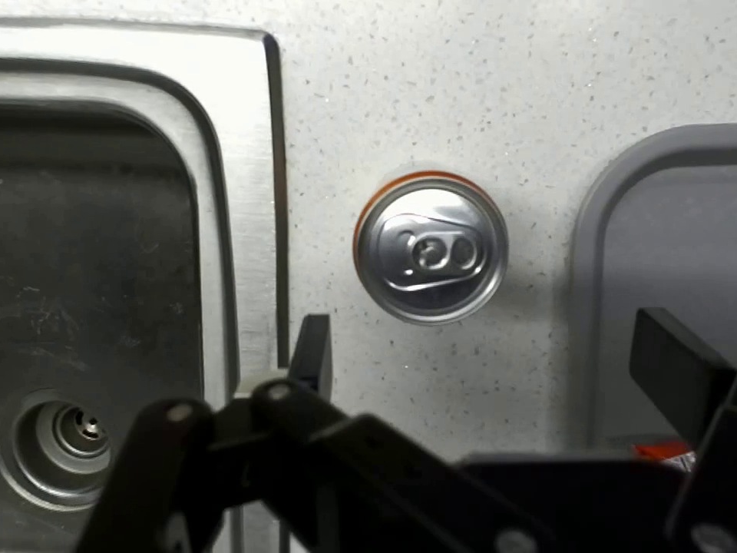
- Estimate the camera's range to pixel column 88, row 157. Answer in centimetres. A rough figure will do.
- Somewhere near 42 centimetres.
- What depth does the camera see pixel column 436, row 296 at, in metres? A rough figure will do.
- It's about 0.20 metres away.
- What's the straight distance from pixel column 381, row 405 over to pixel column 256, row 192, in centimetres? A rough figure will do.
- Roughly 14 centimetres.
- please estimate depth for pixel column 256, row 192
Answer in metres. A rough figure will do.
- 0.30 metres or so.
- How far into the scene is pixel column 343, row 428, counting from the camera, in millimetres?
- Approximately 95 millimetres.
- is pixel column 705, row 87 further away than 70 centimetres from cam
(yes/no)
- No
